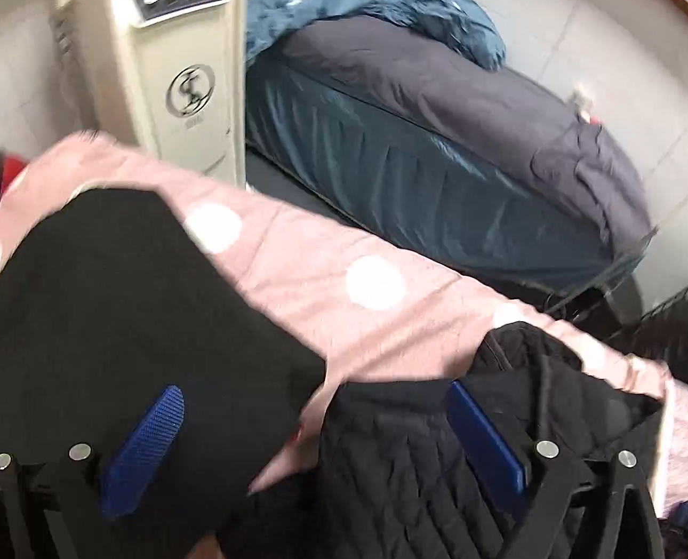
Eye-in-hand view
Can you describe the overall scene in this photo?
Dark clothing lies on a pink cloth-covered surface in the foreground, with two blue-padded gripper fingers reaching in from the bottom. Behind it are a cream cabinet-like unit and a bed with blue and grey bedding against a pale tiled wall.

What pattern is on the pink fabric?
The pink fabric has large white polka dots.

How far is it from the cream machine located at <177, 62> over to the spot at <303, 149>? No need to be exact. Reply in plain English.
In the real scene, the cream machine located at <177, 62> and the spot at <303, 149> are separated by 59 cm, point to point.

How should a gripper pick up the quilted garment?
Pinch a fold and lift gently.

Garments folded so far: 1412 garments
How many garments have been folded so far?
So far, 1412 garments have been folded.

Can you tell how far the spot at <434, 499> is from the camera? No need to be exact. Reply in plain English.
From where the picture was taken, the spot at <434, 499> is about 19 cm away.

